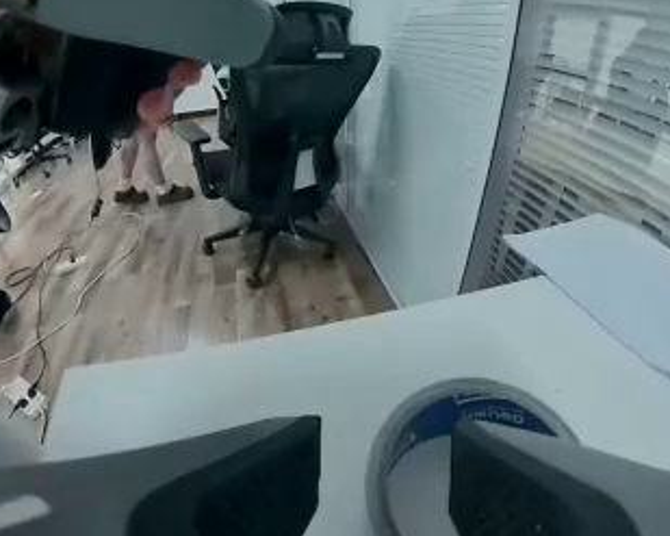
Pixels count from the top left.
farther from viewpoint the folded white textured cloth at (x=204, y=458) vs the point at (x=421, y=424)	Not visible.
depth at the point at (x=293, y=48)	786 millimeters.
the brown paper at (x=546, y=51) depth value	No brown paper visible.
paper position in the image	(x=664, y=320)
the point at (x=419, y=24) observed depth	724 millimeters.
